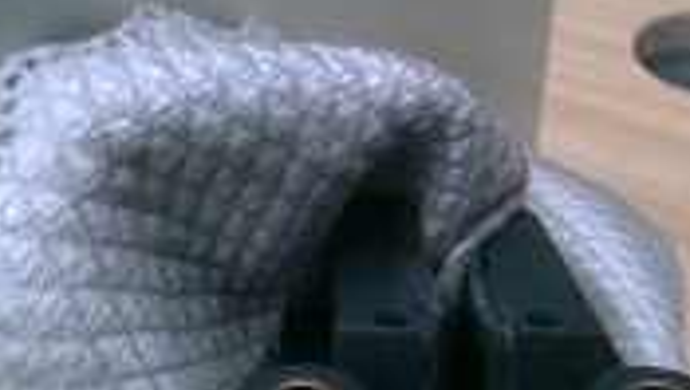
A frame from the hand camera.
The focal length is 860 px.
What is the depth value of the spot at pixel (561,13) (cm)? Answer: 33.5
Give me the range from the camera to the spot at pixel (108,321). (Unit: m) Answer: 0.083
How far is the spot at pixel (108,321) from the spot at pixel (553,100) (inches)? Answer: 9.5
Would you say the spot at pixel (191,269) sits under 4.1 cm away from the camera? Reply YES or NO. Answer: NO
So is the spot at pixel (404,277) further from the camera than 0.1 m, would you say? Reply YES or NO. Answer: NO
